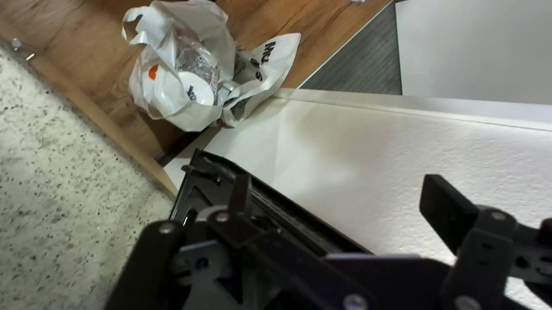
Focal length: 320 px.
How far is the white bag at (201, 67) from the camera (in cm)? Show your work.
True span ≈ 40.1 cm
Edges: (127, 40), (273, 93)
Span in pixels = √((273 − 127)² + (93 − 40)²) = 155 px
Distance = focal length × true span / span in pixels = 320 × 40.1 / 155 = 82.8 cm
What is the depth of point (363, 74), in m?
1.578
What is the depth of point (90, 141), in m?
0.303
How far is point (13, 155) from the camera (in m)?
0.279
